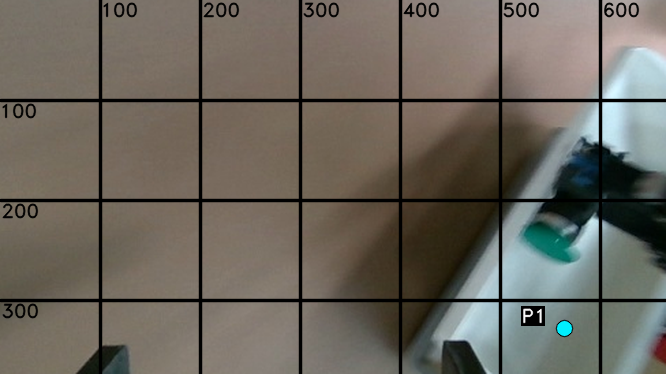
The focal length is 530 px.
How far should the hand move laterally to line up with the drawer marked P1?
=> right by 8.4 in
